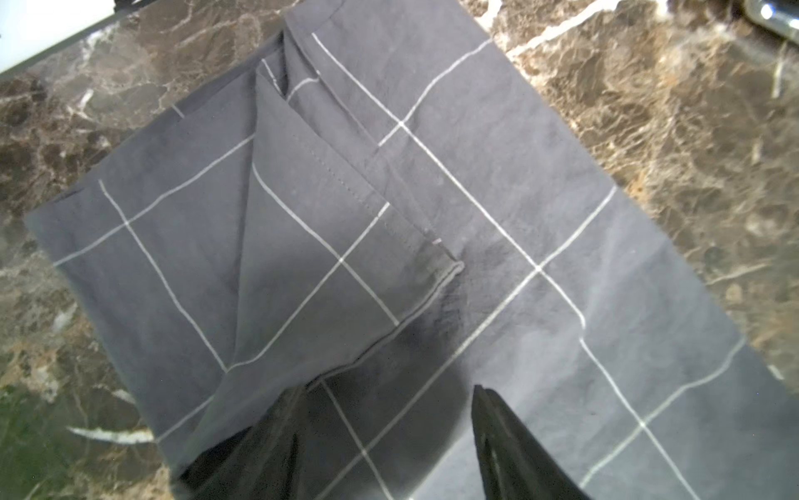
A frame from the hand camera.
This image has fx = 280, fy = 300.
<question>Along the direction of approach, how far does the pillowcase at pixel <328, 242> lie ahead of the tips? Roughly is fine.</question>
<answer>About 5 centimetres.</answer>
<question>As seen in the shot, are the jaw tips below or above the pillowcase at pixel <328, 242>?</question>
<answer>Below.</answer>
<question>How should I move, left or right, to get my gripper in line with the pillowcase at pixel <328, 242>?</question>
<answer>Left.</answer>
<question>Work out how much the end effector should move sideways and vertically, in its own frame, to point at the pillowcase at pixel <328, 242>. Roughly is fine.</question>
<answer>Left by 3 centimetres, then up by 3 centimetres.</answer>
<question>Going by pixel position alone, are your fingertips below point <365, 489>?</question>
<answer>No.</answer>
